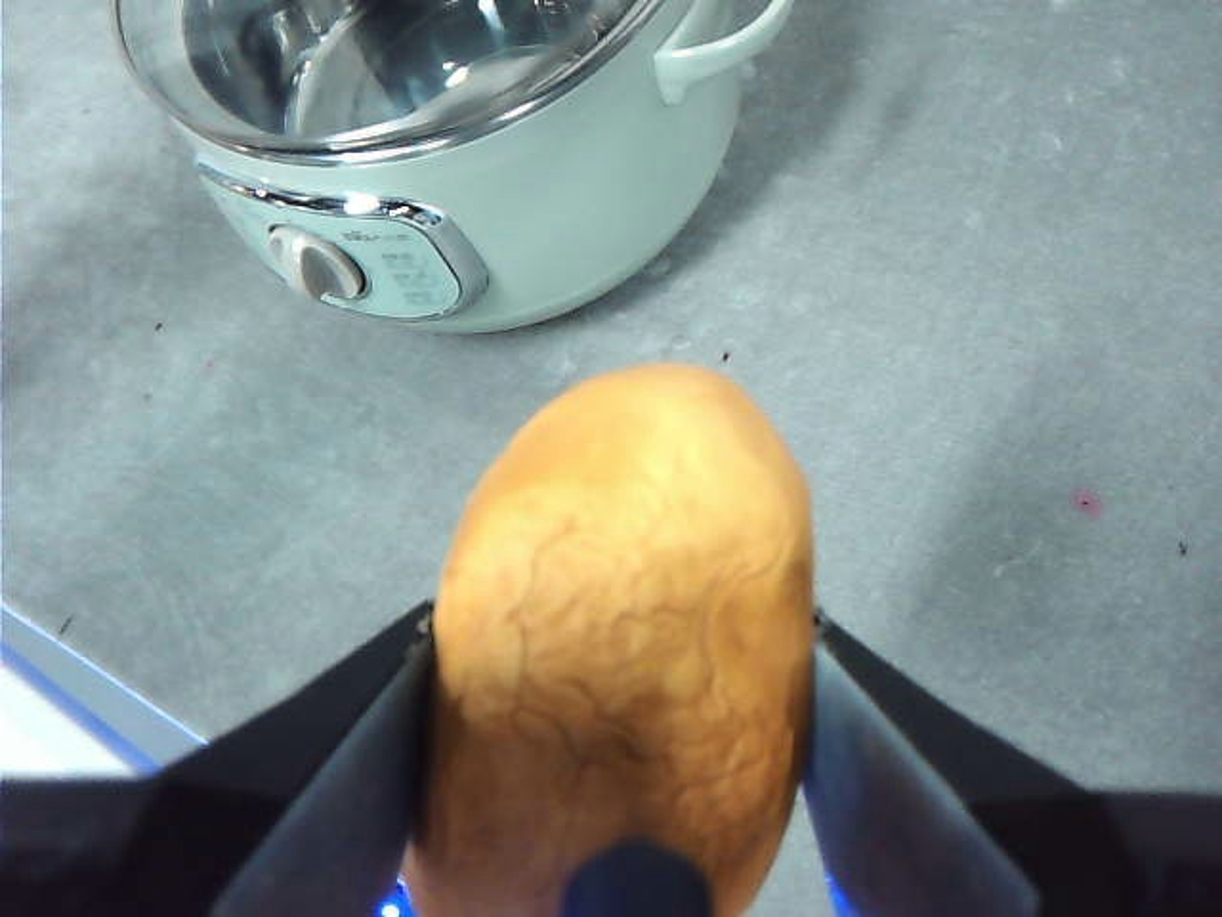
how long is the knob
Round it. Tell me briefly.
About 4 cm, I think.

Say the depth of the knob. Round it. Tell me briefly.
34 cm, roughly.

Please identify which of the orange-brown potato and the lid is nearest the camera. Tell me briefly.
The orange-brown potato, by the look of it.

